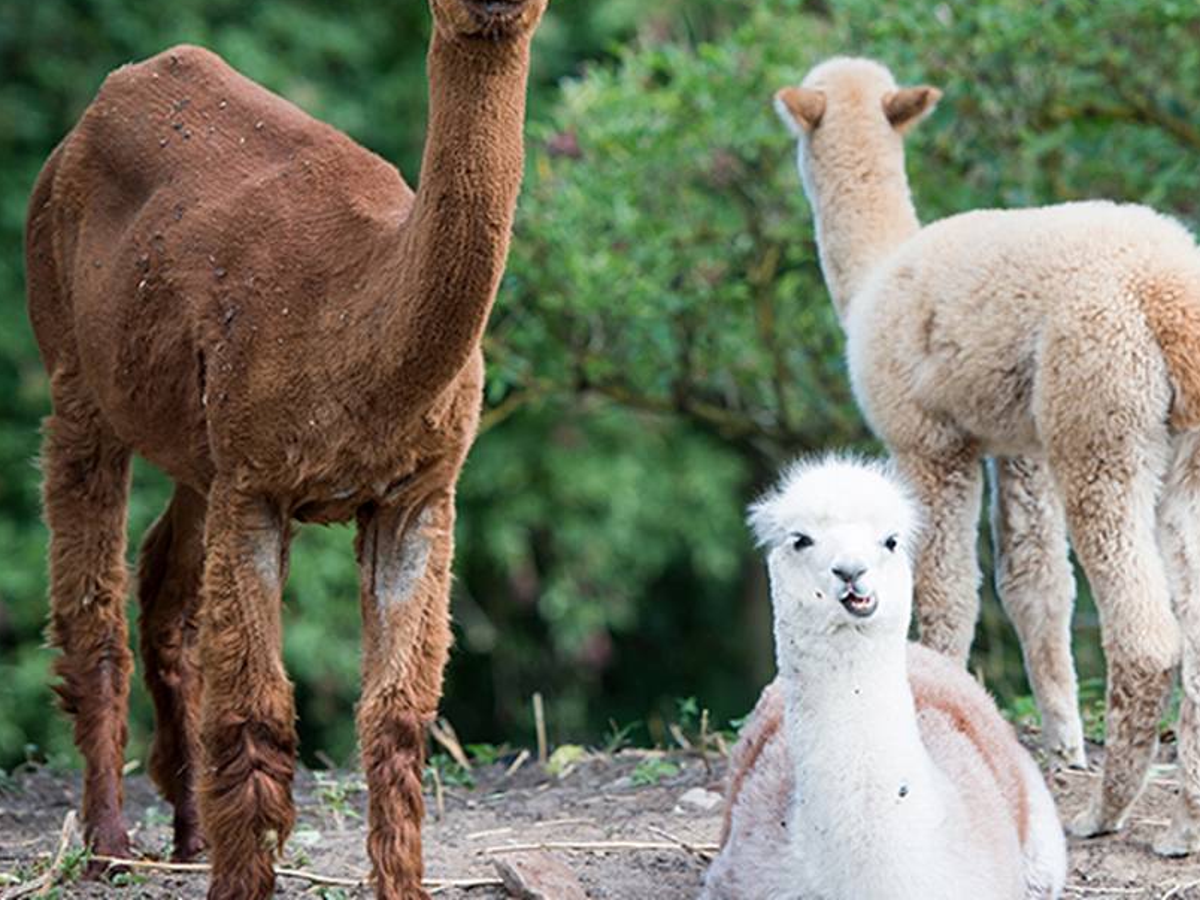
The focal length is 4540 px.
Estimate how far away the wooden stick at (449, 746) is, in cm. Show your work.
Edges: (435, 719), (469, 770)
Real span ≈ 19.9 cm
Span in pixels = sqrt((469 - 435)^2 + (770 - 719)^2) = 61 px
Depth = focal length * real span / span in pixels = 4540 * 19.9 / 61 = 1481.1 cm
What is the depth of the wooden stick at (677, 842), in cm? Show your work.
Edges: (647, 829), (715, 854)
Real span ≈ 18.2 cm
Span in pixels = sqrt((715 - 647)^2 + (854 - 829)^2) = 72 px
Depth = focal length * real span / span in pixels = 4540 * 18.2 / 72 = 1147.6 cm
